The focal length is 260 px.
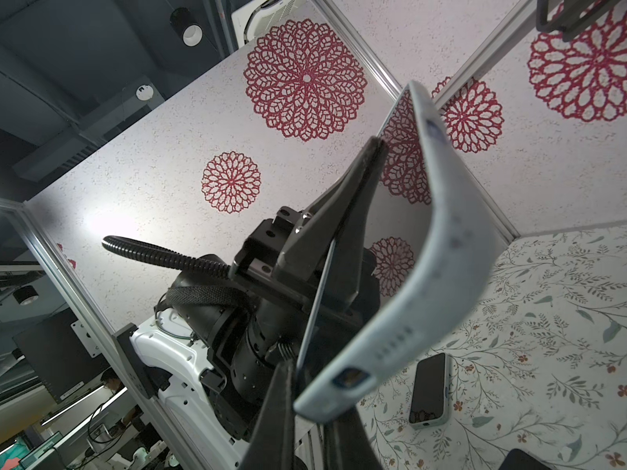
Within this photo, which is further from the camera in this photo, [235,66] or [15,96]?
[15,96]

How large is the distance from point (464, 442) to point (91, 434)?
35.88 inches

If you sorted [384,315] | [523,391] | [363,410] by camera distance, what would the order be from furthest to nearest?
1. [363,410]
2. [523,391]
3. [384,315]

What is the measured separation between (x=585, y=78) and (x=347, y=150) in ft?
1.649

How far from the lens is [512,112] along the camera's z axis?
0.590m

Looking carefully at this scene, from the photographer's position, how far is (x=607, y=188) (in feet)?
1.746

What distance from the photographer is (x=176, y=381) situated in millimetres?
403

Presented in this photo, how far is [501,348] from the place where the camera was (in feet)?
1.571

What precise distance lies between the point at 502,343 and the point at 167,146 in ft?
2.984

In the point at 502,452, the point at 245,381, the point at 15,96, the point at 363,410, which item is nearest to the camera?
the point at 245,381

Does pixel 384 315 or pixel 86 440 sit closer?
pixel 384 315

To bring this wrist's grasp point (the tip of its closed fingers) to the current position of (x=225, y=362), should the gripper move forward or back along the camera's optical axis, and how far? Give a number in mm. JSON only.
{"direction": "forward", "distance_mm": 144}

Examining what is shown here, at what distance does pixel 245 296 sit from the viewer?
22.7cm

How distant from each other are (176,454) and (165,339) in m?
0.474

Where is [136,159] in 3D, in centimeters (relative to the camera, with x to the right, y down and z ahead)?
(-50.0, -20.0, 73.1)

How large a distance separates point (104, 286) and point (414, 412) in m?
0.782

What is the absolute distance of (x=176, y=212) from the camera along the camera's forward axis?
72.7 cm

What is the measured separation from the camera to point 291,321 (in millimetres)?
176

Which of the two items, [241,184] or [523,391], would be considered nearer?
[523,391]

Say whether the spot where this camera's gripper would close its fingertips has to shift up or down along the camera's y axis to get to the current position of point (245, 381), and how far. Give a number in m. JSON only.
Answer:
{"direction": "down", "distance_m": 0.063}

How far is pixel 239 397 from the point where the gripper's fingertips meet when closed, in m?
0.177

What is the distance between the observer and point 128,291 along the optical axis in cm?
69.4

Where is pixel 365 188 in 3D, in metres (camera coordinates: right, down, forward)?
(0.028, -0.023, 0.140)

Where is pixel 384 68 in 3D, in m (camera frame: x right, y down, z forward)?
(0.220, -0.484, 0.804)

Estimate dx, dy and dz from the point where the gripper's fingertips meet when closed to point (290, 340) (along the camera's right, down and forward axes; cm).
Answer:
(-1.4, 2.0, 8.8)

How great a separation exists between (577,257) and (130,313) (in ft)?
3.364

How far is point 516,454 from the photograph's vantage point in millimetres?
326
